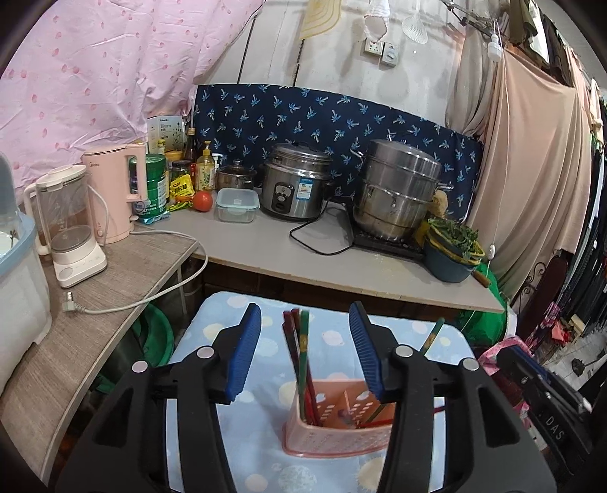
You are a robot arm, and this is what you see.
Suppose the robot picks up the rice cooker, then the pink kettle. Which way does its hand move between the picks, left or right? Answer: Left
A cursor meant for the pink kettle was placed on the rice cooker by mistake. Which direction, as seen in this photo, corrects it: left or right? Answer: Left
For a person standing where the camera is and facing the same way, which hand, right or left, is farther from the steel steamer pot @ <398, 190>? Answer: Left
Rebuilding this photo as paper cutout layers, should the rice cooker be placed in front of the pink kettle? Answer: No
